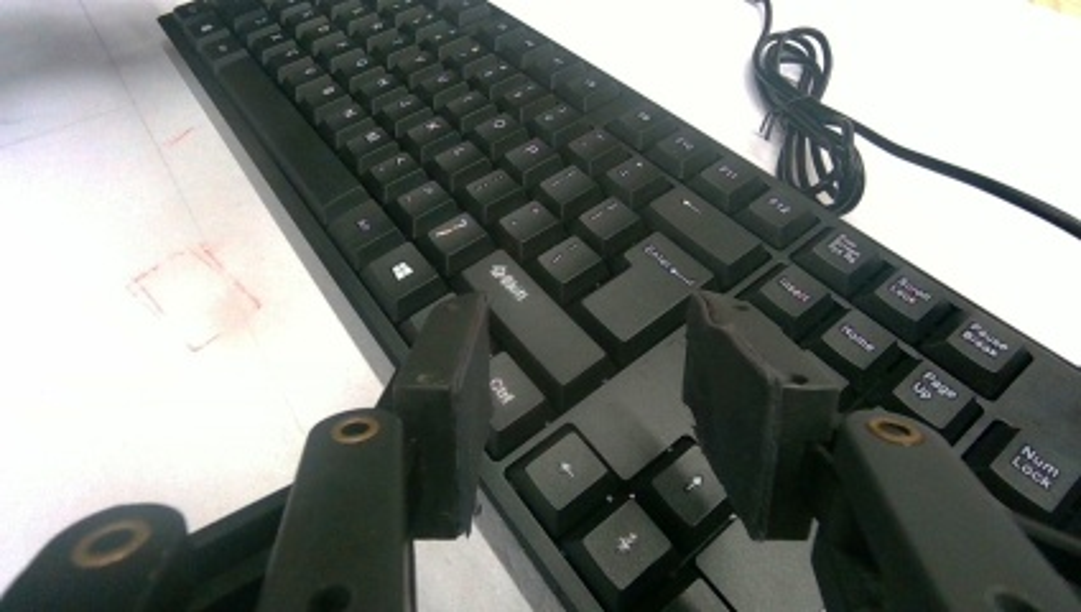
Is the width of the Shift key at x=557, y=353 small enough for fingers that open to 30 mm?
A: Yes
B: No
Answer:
A
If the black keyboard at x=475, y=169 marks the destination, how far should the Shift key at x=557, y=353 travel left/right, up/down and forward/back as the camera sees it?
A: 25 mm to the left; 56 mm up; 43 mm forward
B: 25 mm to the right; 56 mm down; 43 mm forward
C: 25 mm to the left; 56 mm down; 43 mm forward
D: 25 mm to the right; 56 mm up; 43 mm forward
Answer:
A
